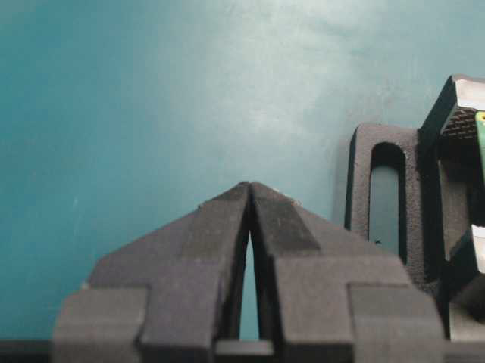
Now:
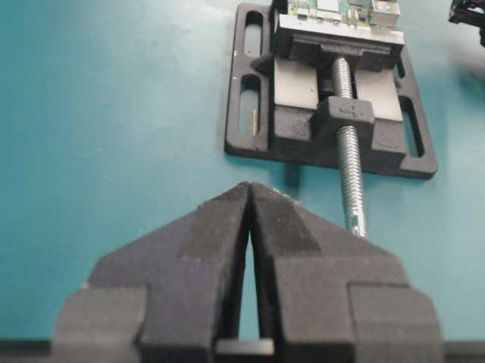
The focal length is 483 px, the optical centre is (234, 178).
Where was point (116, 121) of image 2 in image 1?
out of view
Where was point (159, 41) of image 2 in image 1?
hidden
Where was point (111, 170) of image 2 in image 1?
out of view
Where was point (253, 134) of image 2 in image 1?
out of view
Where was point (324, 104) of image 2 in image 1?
out of view
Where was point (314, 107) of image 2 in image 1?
out of view
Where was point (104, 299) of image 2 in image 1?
on the gripper
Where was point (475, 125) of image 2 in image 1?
out of view
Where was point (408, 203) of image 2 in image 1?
out of view
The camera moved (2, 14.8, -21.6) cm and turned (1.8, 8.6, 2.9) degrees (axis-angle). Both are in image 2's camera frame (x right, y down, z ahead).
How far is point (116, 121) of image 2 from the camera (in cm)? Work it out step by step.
Match in image 1: out of view, so can't triangulate
Depth by eye ≈ 36.5 cm
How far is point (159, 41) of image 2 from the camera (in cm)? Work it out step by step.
Match in image 1: hidden, so can't triangulate
Depth by eye ≈ 43.2 cm
